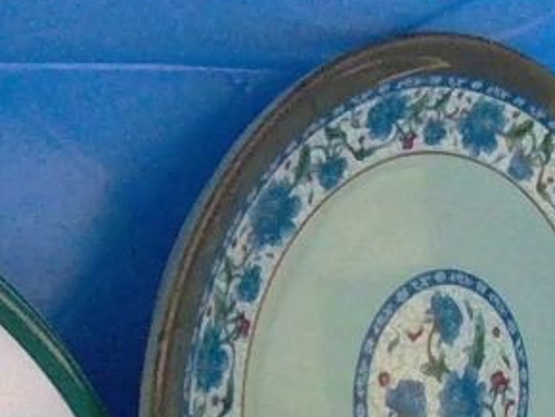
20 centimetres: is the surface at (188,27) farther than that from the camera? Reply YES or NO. NO
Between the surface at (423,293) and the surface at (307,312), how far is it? 3.1 centimetres
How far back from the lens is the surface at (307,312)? 14.6 centimetres
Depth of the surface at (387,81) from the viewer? 14.7 centimetres
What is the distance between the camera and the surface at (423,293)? 16.2 centimetres
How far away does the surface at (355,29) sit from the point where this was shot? 14.3 centimetres
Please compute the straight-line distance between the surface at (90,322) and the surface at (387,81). 7.4 centimetres
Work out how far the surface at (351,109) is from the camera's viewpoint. 14.4 centimetres
